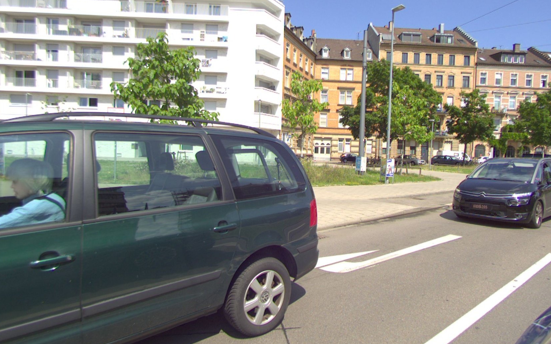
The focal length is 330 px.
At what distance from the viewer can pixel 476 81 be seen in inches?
2072

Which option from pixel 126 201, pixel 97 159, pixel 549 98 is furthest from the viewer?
pixel 549 98

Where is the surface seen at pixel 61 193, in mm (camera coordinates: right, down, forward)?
(-1309, 127, 2031)

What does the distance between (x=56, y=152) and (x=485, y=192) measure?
336 inches

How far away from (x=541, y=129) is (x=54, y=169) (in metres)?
38.9

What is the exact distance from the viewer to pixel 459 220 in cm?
822

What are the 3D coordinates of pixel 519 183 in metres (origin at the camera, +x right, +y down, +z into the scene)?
(5.71, 0.26, 7.64)

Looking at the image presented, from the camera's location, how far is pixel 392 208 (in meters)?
9.26

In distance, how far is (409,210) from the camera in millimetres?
9424

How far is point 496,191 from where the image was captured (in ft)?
25.2

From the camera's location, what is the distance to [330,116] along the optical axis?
52257mm

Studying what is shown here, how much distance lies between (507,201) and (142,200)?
7.90 meters

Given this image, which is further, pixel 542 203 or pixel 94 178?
pixel 542 203

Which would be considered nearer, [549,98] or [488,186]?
[488,186]

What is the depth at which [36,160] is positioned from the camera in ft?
6.85

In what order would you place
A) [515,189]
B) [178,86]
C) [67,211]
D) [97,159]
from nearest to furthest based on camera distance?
[97,159] → [67,211] → [515,189] → [178,86]

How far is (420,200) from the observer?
38.5 feet

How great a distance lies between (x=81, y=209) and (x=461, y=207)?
8220mm

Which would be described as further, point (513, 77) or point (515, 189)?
point (513, 77)

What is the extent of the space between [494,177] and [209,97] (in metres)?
32.3

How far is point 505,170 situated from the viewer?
936 cm

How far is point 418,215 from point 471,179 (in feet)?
5.20

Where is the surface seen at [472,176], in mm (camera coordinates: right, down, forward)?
(5317, 106, 8822)
